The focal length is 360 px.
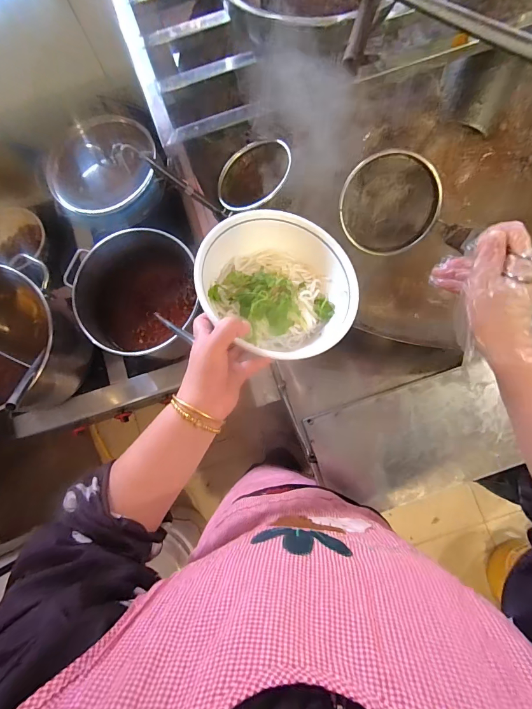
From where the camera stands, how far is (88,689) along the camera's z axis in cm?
19.2

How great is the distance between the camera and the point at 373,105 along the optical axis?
0.633m

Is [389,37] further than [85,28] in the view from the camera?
No

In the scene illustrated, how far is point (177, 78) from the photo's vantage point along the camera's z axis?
0.565 m

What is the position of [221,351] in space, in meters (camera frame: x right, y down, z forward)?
(-0.046, -0.003, 0.368)

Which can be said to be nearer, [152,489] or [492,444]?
[152,489]

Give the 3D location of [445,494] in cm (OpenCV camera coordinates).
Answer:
(67.4, 52.6, 133.5)

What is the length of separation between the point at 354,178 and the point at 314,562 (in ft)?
1.660

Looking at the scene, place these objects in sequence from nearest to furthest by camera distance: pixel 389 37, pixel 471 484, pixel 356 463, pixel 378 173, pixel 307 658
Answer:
pixel 307 658
pixel 378 173
pixel 356 463
pixel 389 37
pixel 471 484

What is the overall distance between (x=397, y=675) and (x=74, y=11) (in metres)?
1.170

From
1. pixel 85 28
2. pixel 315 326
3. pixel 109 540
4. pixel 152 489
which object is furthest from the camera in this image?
pixel 85 28

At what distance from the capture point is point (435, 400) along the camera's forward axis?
0.595 metres

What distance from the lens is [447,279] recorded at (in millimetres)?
416

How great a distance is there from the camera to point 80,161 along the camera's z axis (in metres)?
0.851

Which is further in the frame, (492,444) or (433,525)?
(433,525)

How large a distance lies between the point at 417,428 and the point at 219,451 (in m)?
0.948

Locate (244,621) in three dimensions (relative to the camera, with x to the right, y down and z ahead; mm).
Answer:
(-13, 163, 218)

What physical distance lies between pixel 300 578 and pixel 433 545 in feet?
4.493

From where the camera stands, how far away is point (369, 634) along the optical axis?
218mm

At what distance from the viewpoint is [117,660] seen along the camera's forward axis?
8.17 inches

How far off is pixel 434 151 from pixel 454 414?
492 millimetres

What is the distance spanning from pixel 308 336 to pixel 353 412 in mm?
209

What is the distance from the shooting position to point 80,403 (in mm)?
1046
